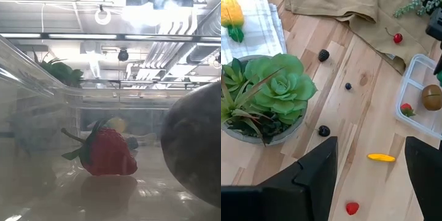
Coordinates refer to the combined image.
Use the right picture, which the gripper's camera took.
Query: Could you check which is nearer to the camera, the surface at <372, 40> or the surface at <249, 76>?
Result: surface at <249, 76>
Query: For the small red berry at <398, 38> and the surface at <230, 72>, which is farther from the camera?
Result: small red berry at <398, 38>
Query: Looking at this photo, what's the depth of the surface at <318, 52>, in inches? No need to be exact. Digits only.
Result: 18
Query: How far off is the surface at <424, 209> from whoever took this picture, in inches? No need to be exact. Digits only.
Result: 3
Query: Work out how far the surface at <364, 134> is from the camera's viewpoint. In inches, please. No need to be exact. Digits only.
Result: 18
